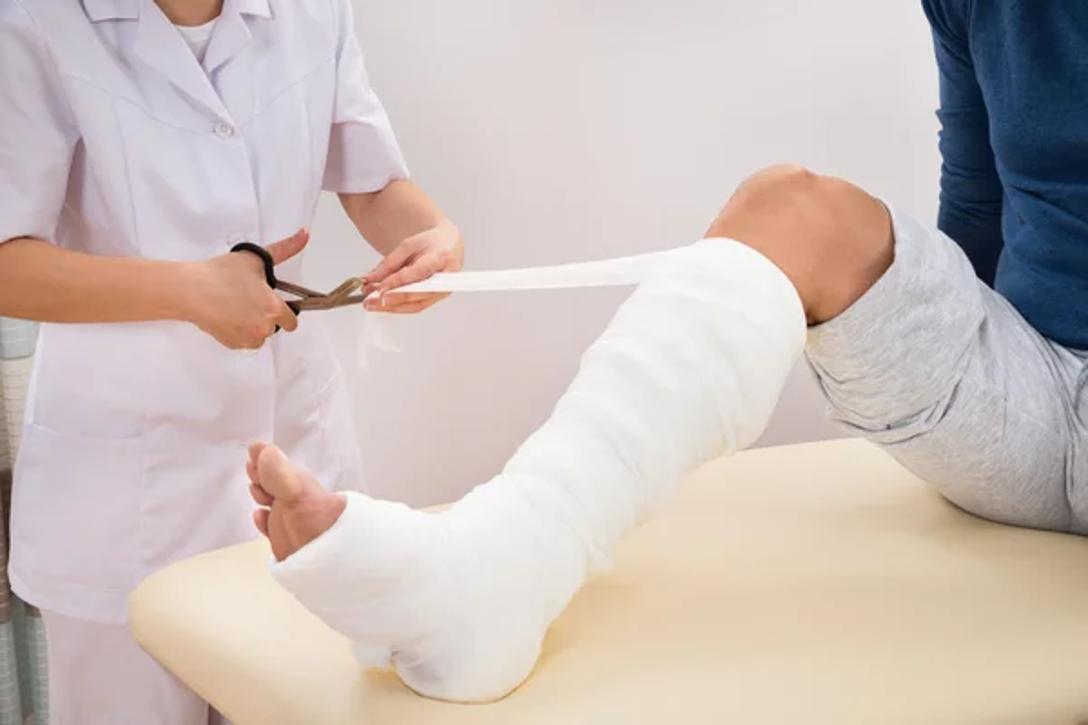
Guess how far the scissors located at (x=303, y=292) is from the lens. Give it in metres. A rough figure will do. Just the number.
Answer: 1.89
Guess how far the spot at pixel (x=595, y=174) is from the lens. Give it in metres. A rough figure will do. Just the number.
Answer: 2.53
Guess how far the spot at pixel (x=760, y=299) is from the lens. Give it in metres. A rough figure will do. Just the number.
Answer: 1.57
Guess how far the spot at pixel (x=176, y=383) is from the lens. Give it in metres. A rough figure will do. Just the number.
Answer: 1.95
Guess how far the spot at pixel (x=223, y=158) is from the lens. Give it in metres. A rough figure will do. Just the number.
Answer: 1.94
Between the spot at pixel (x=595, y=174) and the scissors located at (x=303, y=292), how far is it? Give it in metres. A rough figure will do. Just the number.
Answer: 0.73
